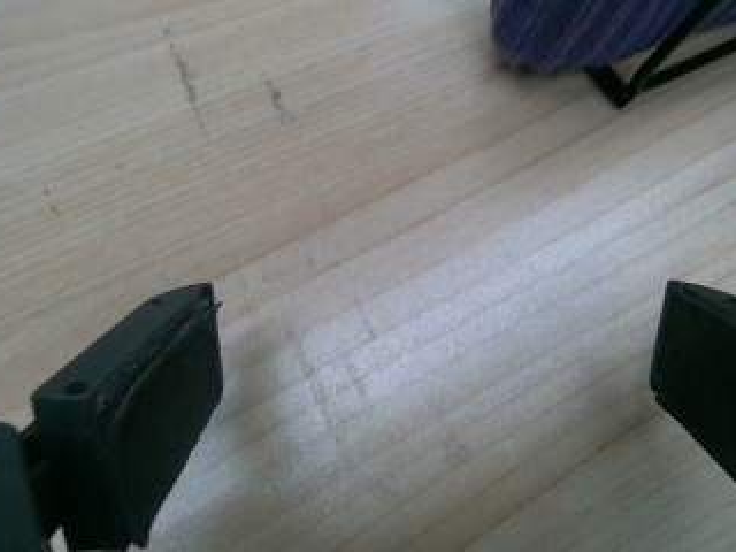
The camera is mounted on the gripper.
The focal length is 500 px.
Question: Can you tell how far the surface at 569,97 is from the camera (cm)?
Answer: About 13.3 cm.

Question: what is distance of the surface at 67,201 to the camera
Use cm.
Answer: About 13.1 cm.

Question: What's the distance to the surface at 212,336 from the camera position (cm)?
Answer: About 8.6 cm.

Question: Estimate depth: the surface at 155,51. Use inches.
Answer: About 5.8 in.

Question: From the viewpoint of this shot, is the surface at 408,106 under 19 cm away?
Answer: Yes.

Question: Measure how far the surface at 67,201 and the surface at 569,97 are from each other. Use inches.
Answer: About 5.3 in.

